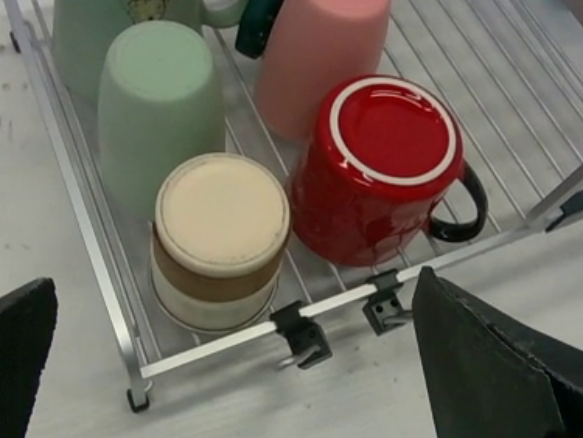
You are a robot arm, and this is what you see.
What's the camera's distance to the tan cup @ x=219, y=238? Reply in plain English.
The depth is 27.8 centimeters.
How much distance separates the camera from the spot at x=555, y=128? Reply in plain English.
Maybe 51.4 centimeters.
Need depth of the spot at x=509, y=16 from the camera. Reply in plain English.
Somewhere near 56.5 centimeters.
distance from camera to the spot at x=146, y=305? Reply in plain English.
39.3 centimeters from the camera.
